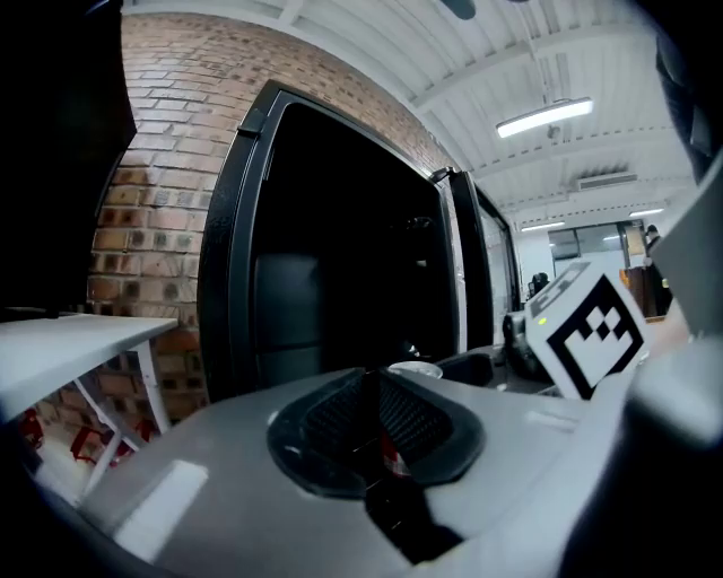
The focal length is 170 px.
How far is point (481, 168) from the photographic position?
2.198m

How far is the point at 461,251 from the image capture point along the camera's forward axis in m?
0.301

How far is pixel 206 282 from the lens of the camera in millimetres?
89

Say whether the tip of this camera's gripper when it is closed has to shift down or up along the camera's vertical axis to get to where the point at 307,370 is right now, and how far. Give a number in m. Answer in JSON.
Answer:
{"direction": "down", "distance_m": 0.185}

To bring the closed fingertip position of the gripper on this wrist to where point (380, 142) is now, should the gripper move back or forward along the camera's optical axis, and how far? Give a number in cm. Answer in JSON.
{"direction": "forward", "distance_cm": 10.3}

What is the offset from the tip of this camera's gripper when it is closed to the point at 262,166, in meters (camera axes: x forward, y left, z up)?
(0.003, 0.094, 0.153)

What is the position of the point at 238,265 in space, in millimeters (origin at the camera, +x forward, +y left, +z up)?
(103, 88, 14)

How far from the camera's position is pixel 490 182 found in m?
2.457

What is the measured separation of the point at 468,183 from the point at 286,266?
45.9 cm

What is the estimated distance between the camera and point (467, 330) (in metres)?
0.285

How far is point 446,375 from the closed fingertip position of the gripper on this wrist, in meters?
0.115

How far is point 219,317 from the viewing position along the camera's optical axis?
0.093 m

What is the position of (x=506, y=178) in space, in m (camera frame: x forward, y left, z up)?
(2.279, -2.568, 1.949)

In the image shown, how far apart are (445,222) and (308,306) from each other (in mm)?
390

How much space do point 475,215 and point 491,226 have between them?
8.89 inches

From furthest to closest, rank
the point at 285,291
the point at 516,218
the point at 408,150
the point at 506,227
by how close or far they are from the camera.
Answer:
the point at 516,218 → the point at 408,150 → the point at 506,227 → the point at 285,291

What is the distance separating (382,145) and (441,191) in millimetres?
174

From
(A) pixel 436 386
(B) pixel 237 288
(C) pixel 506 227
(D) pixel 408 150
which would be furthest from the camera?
(D) pixel 408 150

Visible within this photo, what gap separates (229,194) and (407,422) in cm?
18.6

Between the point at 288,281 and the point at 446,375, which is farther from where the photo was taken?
the point at 288,281

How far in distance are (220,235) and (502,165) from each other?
3.492 meters

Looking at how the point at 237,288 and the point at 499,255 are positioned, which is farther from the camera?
the point at 499,255

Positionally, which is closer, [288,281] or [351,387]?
[351,387]

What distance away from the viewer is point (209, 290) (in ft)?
0.296

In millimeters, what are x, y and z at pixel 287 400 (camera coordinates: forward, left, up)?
(64, 35, -51)

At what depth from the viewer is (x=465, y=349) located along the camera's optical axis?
28.7cm

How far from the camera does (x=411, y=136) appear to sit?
106.0 centimetres
